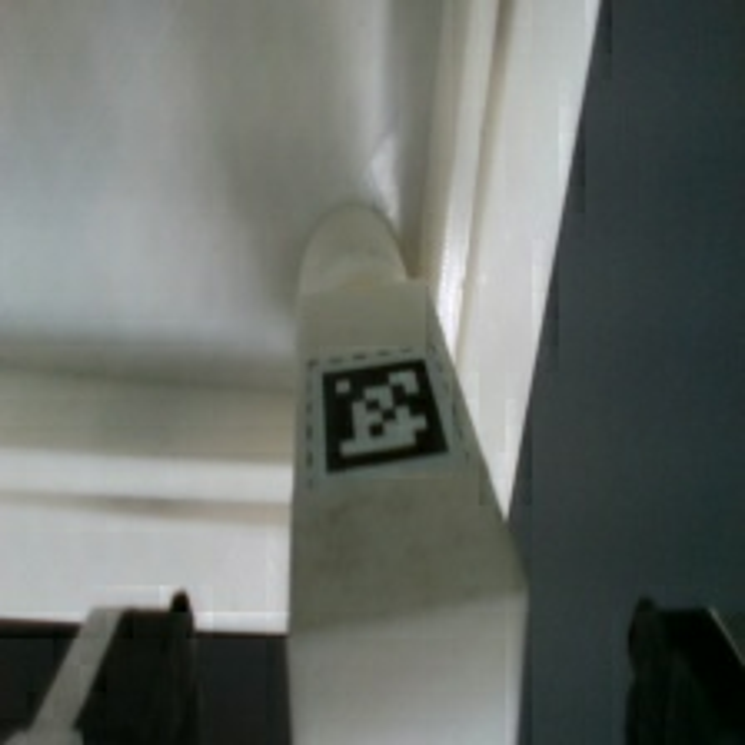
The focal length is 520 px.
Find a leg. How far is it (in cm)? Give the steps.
Position in the image: (407, 500)
Opposite edges: (294, 475), (487, 475)
Size in pixels = 487 − 294 = 193 px
True size ≈ 3.1 cm
Depth = focal length × true size ÷ size in pixels = 520 × 3.1 ÷ 193 = 8.4 cm
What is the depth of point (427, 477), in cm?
8.4
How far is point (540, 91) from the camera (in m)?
0.127
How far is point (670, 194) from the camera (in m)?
0.171
